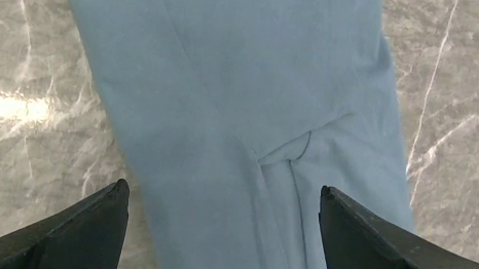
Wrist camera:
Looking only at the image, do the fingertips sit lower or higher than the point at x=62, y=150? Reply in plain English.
In the image, the fingertips appear lower than the point at x=62, y=150.

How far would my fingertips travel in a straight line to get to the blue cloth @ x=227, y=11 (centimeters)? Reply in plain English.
Something like 21.5 cm.

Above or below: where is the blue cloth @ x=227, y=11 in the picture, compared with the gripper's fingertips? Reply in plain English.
In the picture, the blue cloth @ x=227, y=11 is above the gripper's fingertips.

